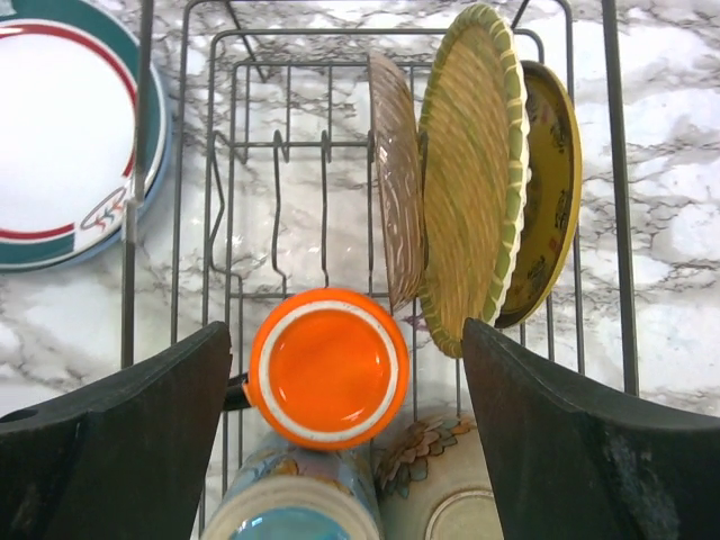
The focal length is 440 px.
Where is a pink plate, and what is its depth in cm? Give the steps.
Pixel: (395, 179)
Edges: (388, 58), (409, 300)
Size in the image = √((409 − 388)² + (300 − 58)²) = 243 px
Actual size ≈ 11.7 cm
Distance = focal length × actual size / size in the image = 440 × 11.7 / 243 = 21.2 cm
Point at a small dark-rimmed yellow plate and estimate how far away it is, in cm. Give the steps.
Pixel: (551, 192)
Edges: (532, 313), (557, 77)
Size in the image = √((557 − 532)² + (313 − 77)²) = 237 px
Actual size ≈ 11.1 cm
Distance = focal length × actual size / size in the image = 440 × 11.1 / 237 = 20.6 cm
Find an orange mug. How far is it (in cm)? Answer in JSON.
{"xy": [329, 369], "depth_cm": 22.1}
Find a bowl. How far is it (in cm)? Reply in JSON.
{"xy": [439, 484], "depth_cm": 24.4}
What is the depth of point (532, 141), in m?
0.218
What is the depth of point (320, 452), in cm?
22.5
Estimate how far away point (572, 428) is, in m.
0.067
